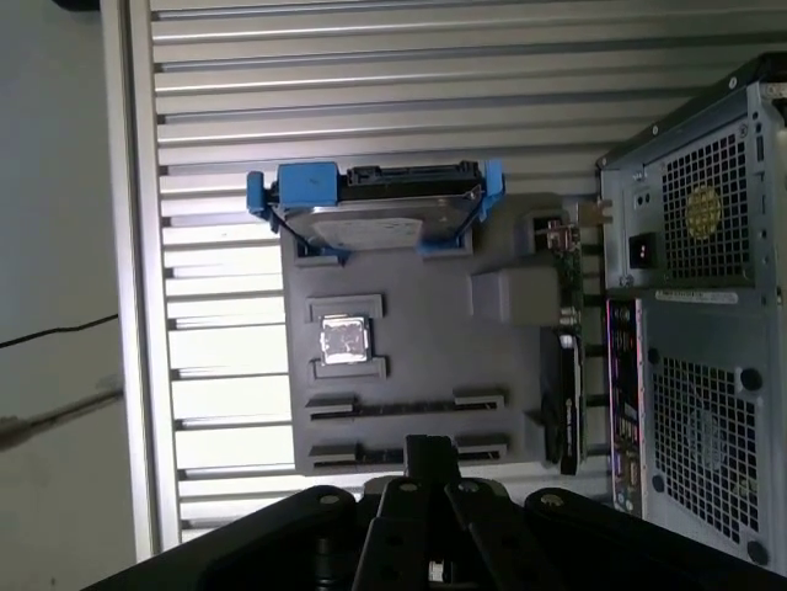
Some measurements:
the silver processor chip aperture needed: 36 mm
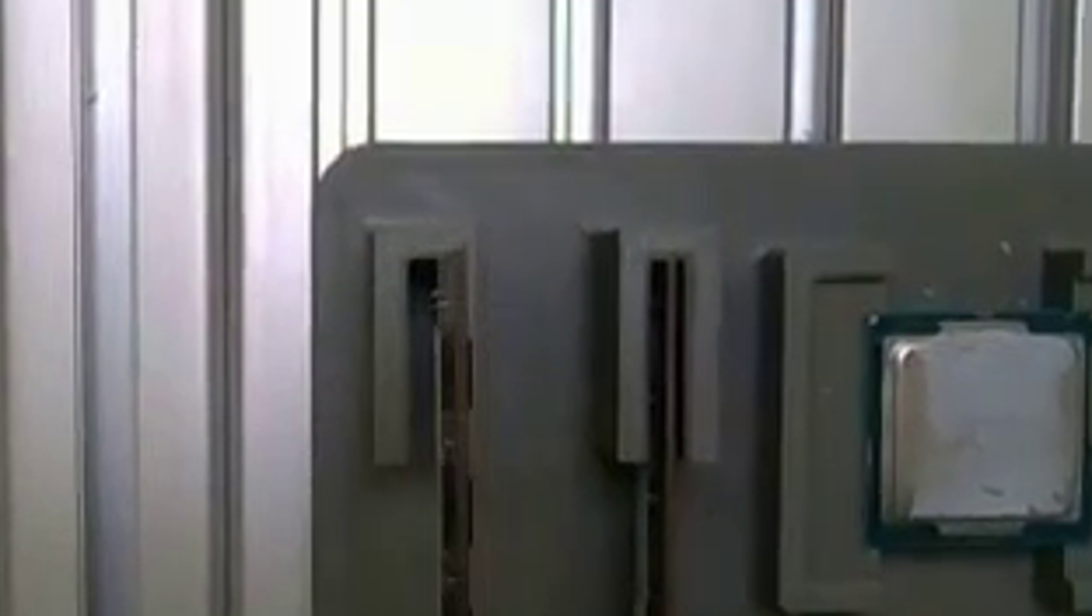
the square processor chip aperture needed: 34 mm
